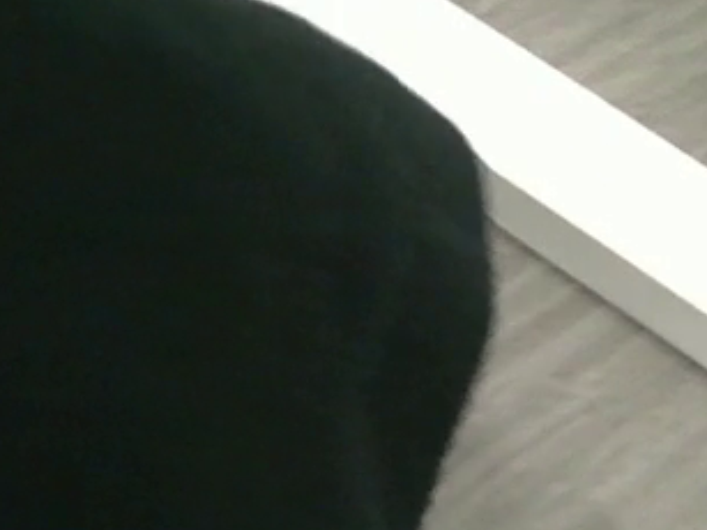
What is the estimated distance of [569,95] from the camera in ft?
0.711

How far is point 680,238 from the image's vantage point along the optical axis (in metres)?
0.199

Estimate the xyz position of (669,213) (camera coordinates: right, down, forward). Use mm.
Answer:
(65, -11, 201)

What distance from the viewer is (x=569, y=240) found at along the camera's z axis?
0.685 feet

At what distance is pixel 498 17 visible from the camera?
25.2 centimetres

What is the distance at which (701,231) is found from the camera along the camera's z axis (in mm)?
199

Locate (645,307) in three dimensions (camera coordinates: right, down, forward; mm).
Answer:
(62, 9, 205)

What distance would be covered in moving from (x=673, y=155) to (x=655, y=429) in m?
0.058

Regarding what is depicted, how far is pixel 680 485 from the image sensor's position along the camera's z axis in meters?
0.193

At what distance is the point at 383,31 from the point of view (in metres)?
0.228

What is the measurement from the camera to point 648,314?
0.206 metres

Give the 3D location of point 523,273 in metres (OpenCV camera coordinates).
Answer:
(0.038, 0.002, 0.218)

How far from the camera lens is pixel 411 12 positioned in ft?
0.753
